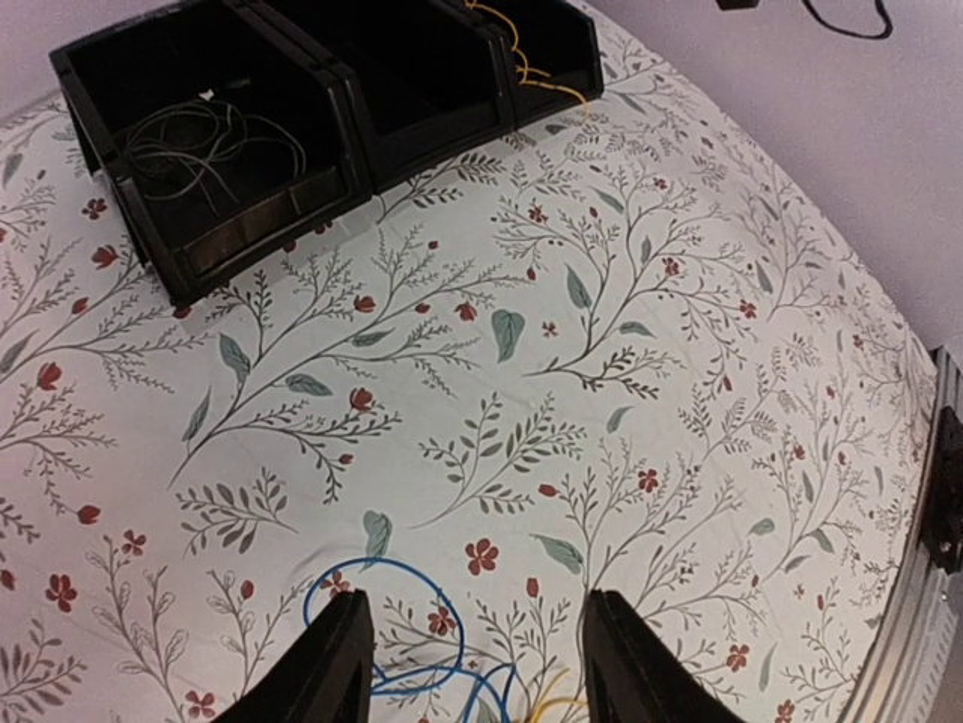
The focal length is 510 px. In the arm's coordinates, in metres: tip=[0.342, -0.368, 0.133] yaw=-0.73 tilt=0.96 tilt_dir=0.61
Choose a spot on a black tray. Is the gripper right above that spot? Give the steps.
Black tray: at (142, 67)
Where the gripper would land: (387, 604)
Error right in the image ≈ -0.192 m
Error up in the image ≈ 0.271 m
Image right, in the arm's axes = (cos(yaw), sin(yaw)) = (cos(-0.73), sin(-0.73)) = (0.745, -0.667)
Image up, in the arm's axes = (-sin(yaw), cos(yaw)) = (0.667, 0.745)
Move = error right * image right + error up * image up = -0.192 * (0.745, -0.667) + 0.271 * (0.667, 0.745) = (0.038, 0.330) m
Goal = tip + move = (0.342, -0.368) + (0.038, 0.330) = (0.380, -0.038) m
Length of the move = sqrt(0.038^2 + 0.330^2) = 0.332 m
Lined up (within 0.02 m)? 0.332 >= 0.02, so no
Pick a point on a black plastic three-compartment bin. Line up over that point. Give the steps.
Black plastic three-compartment bin: at (238, 121)
Where the gripper would land: (387, 604)
Error right in the image ≈ -0.126 m
Error up in the image ≈ 0.273 m
Image right, in the arm's axes = (cos(yaw), sin(yaw)) = (cos(-0.73), sin(-0.73)) = (0.745, -0.667)
Image up, in the arm's axes = (-sin(yaw), cos(yaw)) = (0.667, 0.745)
Move = error right * image right + error up * image up = -0.126 * (0.745, -0.667) + 0.273 * (0.667, 0.745) = (0.088, 0.287) m
Goal = tip + move = (0.342, -0.368) + (0.088, 0.287) = (0.430, -0.081) m
Length of the move = sqrt(0.088^2 + 0.287^2) = 0.300 m
Lined up before the move (within 0.02 m)? 0.300 >= 0.02, so no
